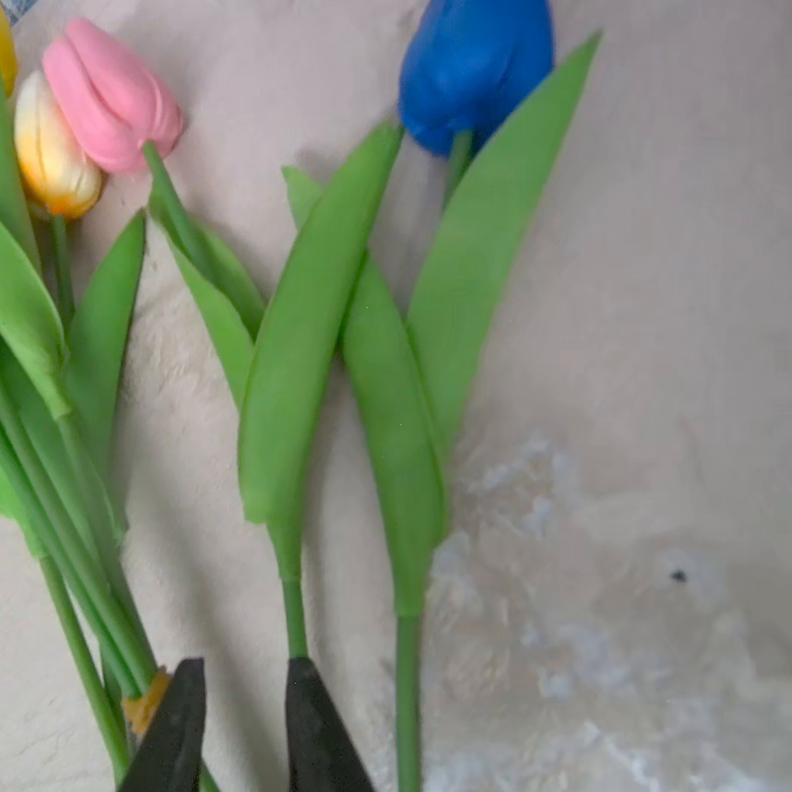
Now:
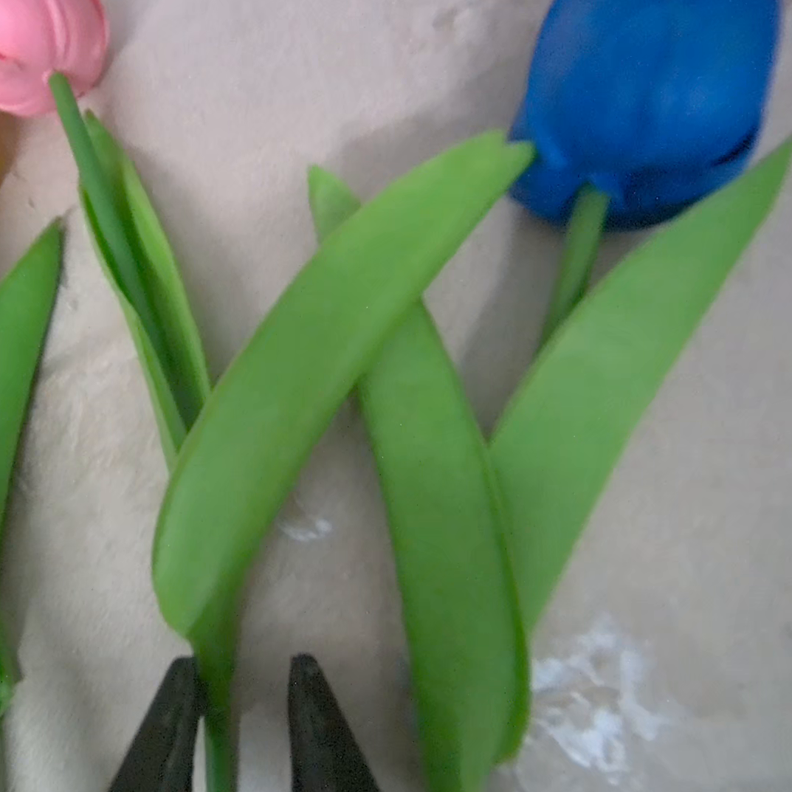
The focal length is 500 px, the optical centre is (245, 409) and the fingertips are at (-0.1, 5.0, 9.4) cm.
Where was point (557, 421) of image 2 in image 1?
[446, 288]
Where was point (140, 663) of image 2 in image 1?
[208, 506]
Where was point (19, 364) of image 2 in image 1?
[120, 308]
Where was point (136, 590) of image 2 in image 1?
[204, 456]
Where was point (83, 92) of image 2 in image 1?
[166, 154]
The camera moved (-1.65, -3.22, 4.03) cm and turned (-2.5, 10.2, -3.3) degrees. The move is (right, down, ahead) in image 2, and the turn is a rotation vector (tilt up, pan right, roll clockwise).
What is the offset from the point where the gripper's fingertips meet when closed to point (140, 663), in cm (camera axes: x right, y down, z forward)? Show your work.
In image 1: (208, 506)
Lens distortion: small
With the camera's turn undone = (208, 506) rotated by (2.5, -10.2, 3.3) degrees = (112, 481)
Disparity in y = 481 - 663 = -182 px
Pixels from centre = 481 - 409 = 72 px
Depth = (focal length · move down - pixels from centre · move ahead) / disparity = (500 · (-3.22) - 72 · 4.03) / (-182) = (-1610 - 290.16) / (-182) = -1900.16 / (-182) = 10.4 cm
Right of the camera ≈ -2.2 cm
Down from the camera ≈ 5.0 cm
From the fingertips = (right, down, depth) - fingertips = (-2.2, 5.0, 10.4) - (-0.1, 5.0, 9.4) = (-2.1, 0.0, 1.0) cm
Is that point where the fingertips would close? maybe
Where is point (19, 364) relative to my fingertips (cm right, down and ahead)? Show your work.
In image 1: (120, 308)
Lens distortion: small, but non-square pixels can throw off triangulation
Estimated depth ≈ 11.4 cm
Right of the camera = (x - centre x) · depth / focal length = (19 - 245) · 11.4 / 500 = -5.2 cm
Down from the camera = (y - centre y) · depth / focal length = (364 - 409) · 11.4 / 500 = -1.0 cm
From the fingertips = (right, down, depth) - fingertips = (-5.2, -1.0, 11.4) - (-0.1, 5.0, 9.4) = (-5.1, -6.0, 2.0) cm
Is that point where the fingertips would close? no
